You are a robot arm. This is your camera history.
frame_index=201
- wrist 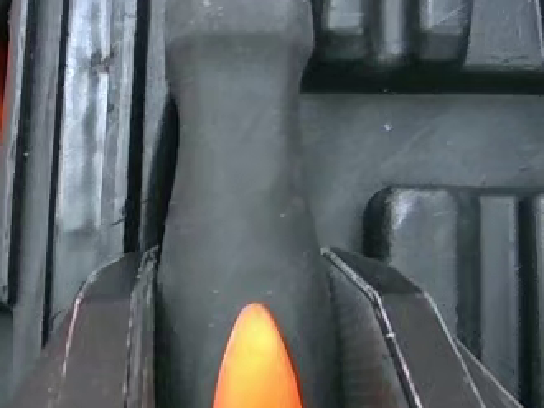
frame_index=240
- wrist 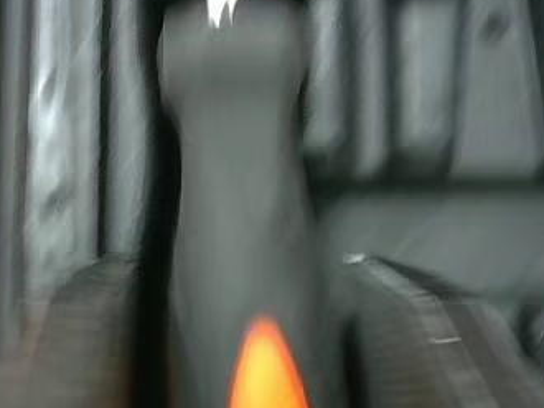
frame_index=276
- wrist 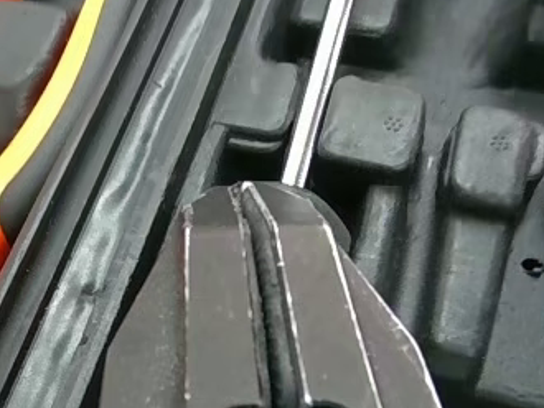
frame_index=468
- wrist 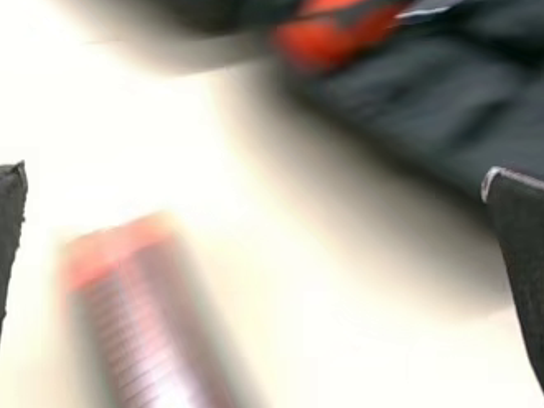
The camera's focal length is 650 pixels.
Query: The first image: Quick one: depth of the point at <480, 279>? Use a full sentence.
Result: The distance from the camera to the point at <480, 279> is 4.4 inches.
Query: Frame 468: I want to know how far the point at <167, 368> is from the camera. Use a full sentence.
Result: The camera is separated from the point at <167, 368> by 7.6 inches.
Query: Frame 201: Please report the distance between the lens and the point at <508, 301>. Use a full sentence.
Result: The range from the camera to the point at <508, 301> is 4.4 inches.
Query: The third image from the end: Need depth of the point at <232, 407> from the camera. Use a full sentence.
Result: The point at <232, 407> lies at roughly 2.9 inches from the camera.
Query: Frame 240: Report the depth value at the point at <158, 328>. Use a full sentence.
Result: The camera is separated from the point at <158, 328> by 3.3 inches.
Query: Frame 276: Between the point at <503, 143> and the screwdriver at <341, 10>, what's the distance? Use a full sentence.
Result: The screwdriver at <341, 10> lies at a distance from the point at <503, 143> of about 1.6 inches.
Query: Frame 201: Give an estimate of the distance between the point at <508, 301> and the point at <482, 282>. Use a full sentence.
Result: The vector from the point at <508, 301> to the point at <482, 282> has a length of 0.2 inches.
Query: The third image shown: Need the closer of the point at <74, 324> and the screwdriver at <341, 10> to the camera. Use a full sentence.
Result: When the point at <74, 324> and the screwdriver at <341, 10> are compared by distance to the camera, the closer is the point at <74, 324>.
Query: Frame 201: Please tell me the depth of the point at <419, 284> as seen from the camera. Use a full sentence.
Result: The point at <419, 284> lies at roughly 4.3 inches from the camera.
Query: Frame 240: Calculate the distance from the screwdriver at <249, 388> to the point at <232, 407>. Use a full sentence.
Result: A straight line from the screwdriver at <249, 388> to the point at <232, 407> would be 0.1 inches long.
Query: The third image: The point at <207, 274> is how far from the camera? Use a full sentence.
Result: Along the camera's viewing axis, the point at <207, 274> is 2.7 inches out.
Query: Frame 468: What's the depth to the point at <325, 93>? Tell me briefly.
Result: The camera depth at the point at <325, 93> is 9.5 inches.
